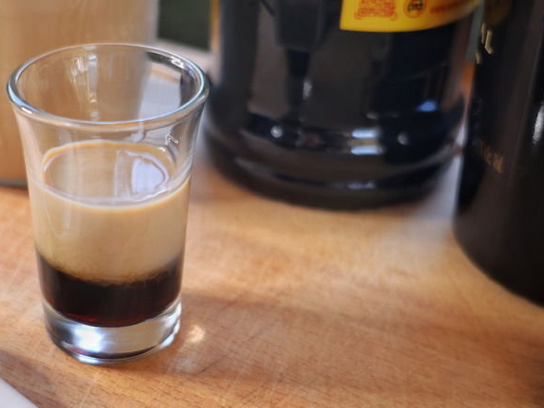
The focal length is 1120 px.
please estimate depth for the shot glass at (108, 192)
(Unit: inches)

10.7 in

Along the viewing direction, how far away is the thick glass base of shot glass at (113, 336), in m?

0.287 m

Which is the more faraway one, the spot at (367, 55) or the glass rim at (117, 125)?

the spot at (367, 55)

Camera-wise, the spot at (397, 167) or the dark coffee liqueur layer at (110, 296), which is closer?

the dark coffee liqueur layer at (110, 296)

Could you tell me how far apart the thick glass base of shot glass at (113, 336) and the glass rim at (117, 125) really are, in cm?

6.0 cm

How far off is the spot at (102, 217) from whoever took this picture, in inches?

10.6 in

